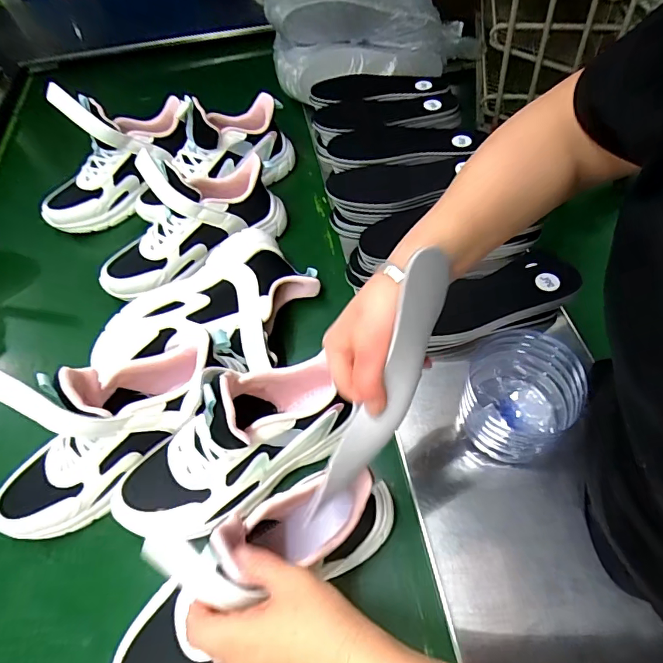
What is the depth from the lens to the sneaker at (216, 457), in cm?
42.4
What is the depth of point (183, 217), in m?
0.550
